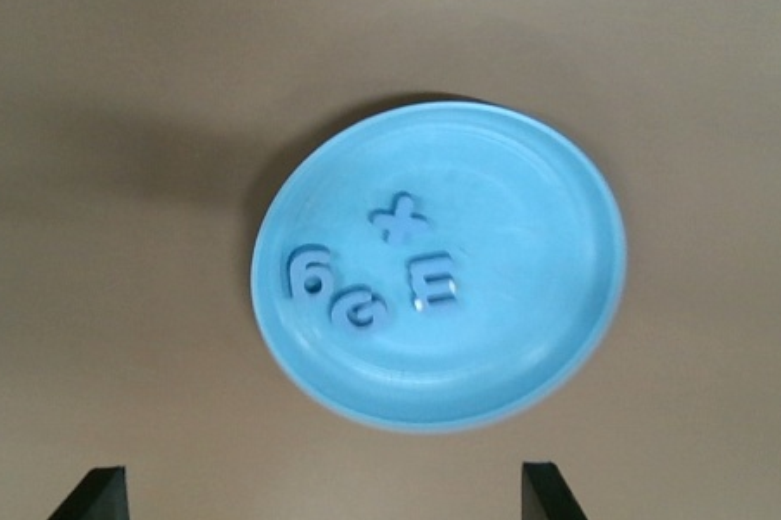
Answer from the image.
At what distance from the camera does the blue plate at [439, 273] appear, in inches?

14.6 in

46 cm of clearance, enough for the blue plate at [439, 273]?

yes

